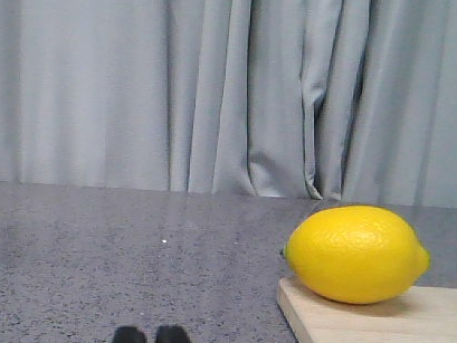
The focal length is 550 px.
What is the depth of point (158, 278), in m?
0.441
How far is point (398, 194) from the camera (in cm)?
76.2
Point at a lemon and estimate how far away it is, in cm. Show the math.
Position in the image: (358, 254)
Edge pixels: (317, 292), (395, 214)
Apparent size = sqrt((395 - 317)**2 + (292 - 214)**2) = 110 px
True size ~ 7.1 cm
Depth = focal length * true size / apparent size = 550 * 7.1 / 110 = 35.5 cm
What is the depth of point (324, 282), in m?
0.357
